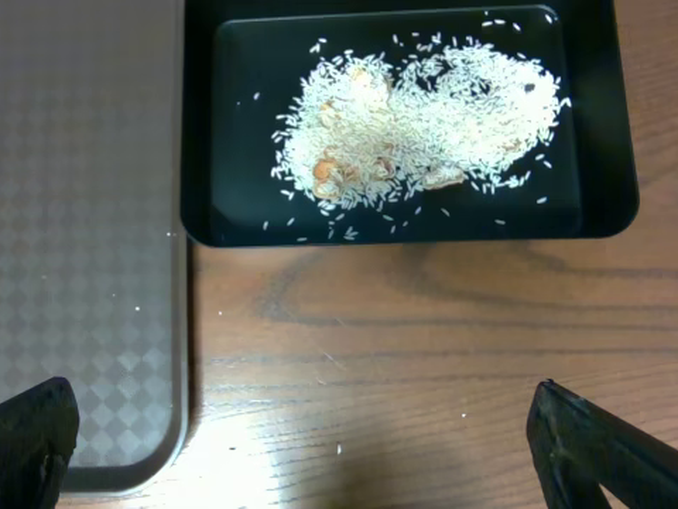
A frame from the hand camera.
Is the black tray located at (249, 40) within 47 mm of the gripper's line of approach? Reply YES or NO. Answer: NO.
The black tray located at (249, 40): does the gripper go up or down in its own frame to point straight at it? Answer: Up.
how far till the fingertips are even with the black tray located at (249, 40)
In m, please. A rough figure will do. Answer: Approx. 0.29 m.
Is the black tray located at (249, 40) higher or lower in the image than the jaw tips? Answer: Higher.
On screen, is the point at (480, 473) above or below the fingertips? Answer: Below.
